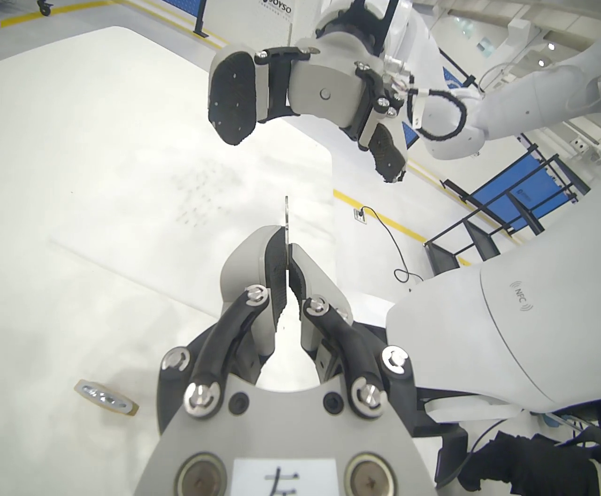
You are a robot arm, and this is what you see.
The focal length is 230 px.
Now determine: the surface at x=147, y=361 or the padlock at x=105, y=398, which is farther from the camera?
a) the padlock at x=105, y=398
b) the surface at x=147, y=361
=> b
So how far is the surface at x=445, y=236 from the padlock at x=105, y=398?
a) 3.41 metres
b) 2.06 metres
=> a
Who is nearer to the camera, the surface at x=432, y=328 or the surface at x=87, y=395?
a) the surface at x=87, y=395
b) the surface at x=432, y=328
=> a
depth from camera for the surface at x=458, y=419
a) 0.33 metres
b) 0.23 metres
=> a
depth of the surface at x=454, y=213
a) 3.70 metres
b) 9.48 metres
c) 5.92 metres
d) 2.31 metres
=> a
What's the camera's distance to the surface at x=215, y=242?
a) 0.29 metres
b) 0.05 metres
c) 0.17 metres
d) 0.10 metres
=> a
